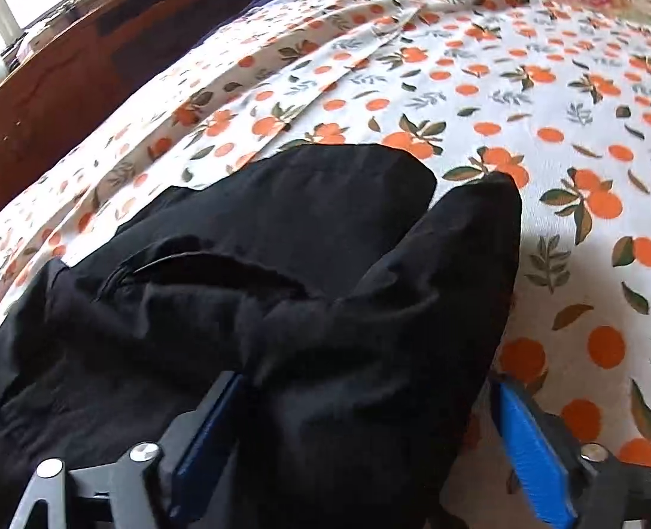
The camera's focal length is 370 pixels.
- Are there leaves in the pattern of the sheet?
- Yes, there are.
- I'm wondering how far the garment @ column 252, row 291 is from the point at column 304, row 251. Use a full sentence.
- From the point at column 304, row 251 to the garment @ column 252, row 291 it is 2.5 centimeters.
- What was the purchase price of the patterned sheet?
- The photo cannot show that.
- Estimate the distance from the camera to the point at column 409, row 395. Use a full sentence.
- The distance from the camera to the point at column 409, row 395 is 9.2 centimeters.
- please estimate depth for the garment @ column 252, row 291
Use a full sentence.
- The distance from the camera to the garment @ column 252, row 291 comes out to 13.3 centimeters.
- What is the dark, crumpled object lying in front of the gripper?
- It is a piece of black fabric that appears to be a garment.
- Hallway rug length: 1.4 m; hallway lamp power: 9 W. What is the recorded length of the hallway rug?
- 1.4 m
